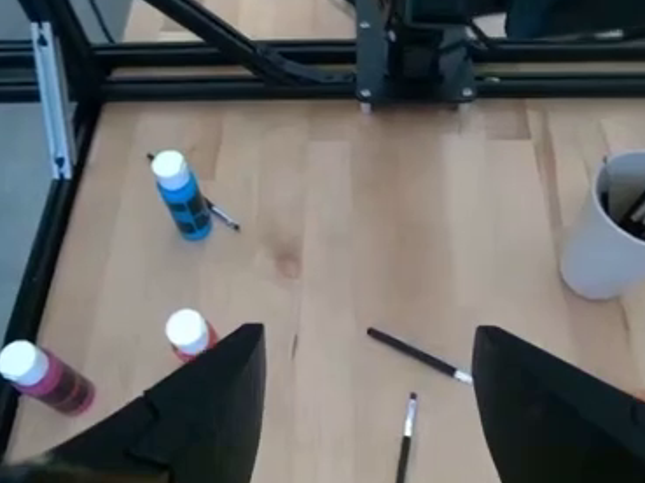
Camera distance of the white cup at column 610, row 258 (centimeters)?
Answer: 43 cm
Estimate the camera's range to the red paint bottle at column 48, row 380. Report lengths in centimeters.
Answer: 41 cm
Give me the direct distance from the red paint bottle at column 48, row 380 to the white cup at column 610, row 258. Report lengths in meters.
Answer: 0.43 m
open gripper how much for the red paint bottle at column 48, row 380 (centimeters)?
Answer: 3 cm
